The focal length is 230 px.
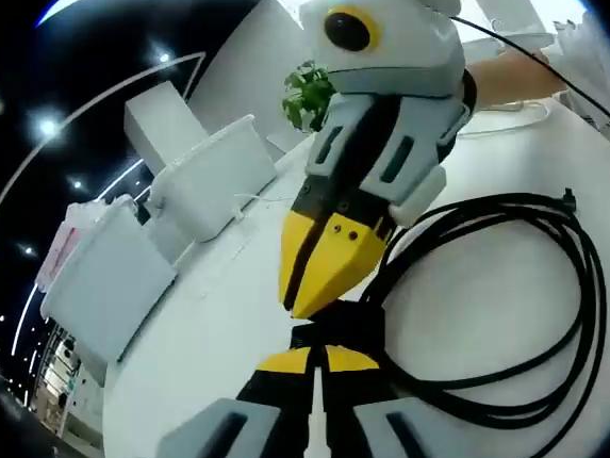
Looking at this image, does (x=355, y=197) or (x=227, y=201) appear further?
(x=227, y=201)

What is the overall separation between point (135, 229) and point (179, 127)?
103.53 inches

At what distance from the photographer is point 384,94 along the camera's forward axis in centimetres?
10.3

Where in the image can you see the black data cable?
[586, 298]

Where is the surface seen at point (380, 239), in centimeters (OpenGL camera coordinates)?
(3.3, -0.4, -9.5)

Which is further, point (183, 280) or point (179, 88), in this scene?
point (179, 88)

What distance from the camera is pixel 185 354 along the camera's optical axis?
229 mm

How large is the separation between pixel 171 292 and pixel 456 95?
634mm

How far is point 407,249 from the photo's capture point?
153mm

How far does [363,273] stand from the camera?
99 millimetres

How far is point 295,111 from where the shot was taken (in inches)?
30.41

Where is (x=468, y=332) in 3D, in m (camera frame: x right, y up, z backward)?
(0.086, -0.054, -0.086)

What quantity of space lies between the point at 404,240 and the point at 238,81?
353.5 centimetres

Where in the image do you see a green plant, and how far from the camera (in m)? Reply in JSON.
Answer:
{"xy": [309, 91], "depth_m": 0.692}

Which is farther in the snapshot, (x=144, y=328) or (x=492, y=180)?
(x=144, y=328)

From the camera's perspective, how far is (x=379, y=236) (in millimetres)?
94

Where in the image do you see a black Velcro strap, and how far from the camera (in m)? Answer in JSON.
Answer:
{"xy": [341, 322], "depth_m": 0.118}

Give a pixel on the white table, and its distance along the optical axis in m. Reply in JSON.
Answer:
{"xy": [481, 298], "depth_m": 0.094}

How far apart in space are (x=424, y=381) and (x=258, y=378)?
0.257 feet

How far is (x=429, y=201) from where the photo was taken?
0.087 metres

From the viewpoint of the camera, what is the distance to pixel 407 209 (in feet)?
0.280
